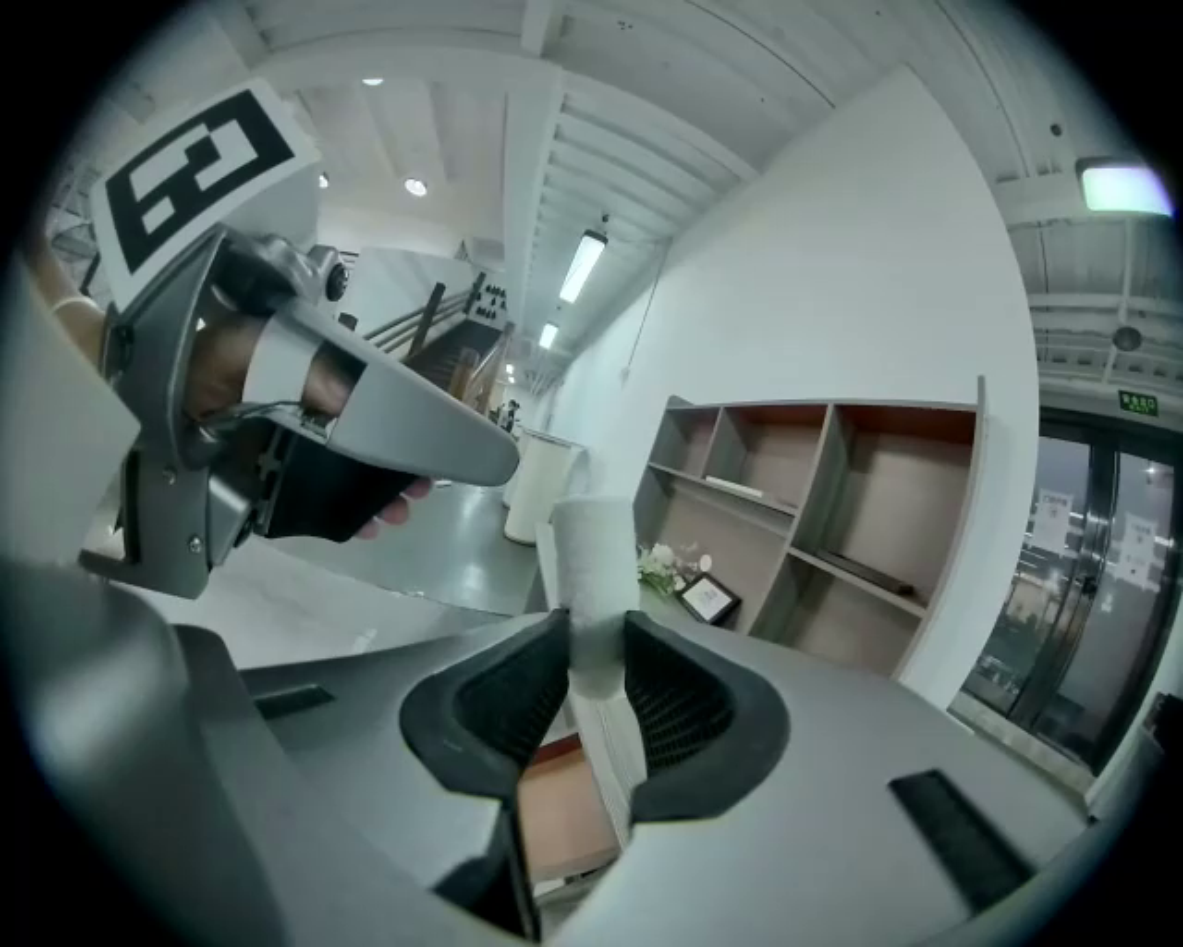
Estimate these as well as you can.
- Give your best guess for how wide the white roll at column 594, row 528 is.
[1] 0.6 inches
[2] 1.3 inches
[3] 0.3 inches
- 2
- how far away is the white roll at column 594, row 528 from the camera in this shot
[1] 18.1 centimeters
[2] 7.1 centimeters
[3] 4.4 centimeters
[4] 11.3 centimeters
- 4
